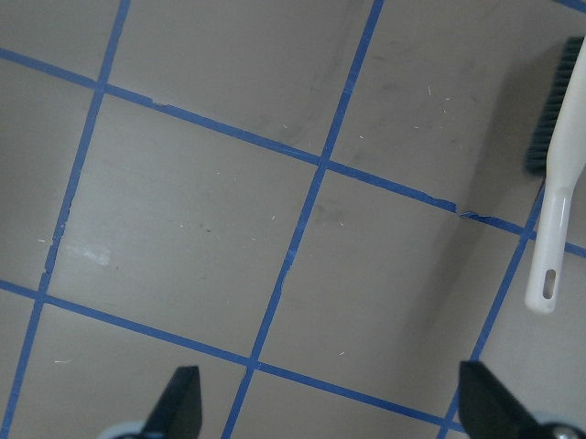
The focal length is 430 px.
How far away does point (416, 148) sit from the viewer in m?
0.453

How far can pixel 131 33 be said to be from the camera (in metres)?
0.432

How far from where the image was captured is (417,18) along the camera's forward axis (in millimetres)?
435

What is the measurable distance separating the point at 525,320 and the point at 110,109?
50.9 centimetres

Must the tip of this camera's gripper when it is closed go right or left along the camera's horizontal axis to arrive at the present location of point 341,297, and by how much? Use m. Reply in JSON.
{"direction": "right", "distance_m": 0.041}

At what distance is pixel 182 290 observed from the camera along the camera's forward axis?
1.538ft

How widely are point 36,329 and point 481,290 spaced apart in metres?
0.499

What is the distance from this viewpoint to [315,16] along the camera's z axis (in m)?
0.433

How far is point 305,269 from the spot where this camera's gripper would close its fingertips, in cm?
30.8

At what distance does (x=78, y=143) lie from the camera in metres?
0.446

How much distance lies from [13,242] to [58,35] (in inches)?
8.84

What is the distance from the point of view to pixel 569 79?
1.444 feet

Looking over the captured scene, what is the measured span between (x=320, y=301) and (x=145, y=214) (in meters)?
0.214

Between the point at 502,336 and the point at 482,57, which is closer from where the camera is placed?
the point at 482,57

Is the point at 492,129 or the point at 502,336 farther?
the point at 502,336

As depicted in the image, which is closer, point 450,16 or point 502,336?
point 450,16

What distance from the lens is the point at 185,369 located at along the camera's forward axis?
0.142m

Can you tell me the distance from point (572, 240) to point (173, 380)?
0.483 m

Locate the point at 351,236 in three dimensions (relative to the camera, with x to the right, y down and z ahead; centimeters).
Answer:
(6.2, 1.7, 46.4)

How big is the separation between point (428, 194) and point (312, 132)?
0.141 m

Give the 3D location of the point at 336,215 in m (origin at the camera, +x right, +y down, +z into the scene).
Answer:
(0.046, -0.006, 0.461)

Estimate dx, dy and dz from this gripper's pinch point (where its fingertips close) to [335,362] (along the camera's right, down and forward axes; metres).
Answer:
(0.035, 0.103, 0.323)

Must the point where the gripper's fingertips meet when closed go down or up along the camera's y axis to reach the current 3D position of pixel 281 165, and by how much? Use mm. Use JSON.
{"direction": "up", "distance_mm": 116}

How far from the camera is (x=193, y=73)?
43.8 centimetres

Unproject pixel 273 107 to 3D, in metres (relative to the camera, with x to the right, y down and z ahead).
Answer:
(-0.022, -0.119, 0.444)
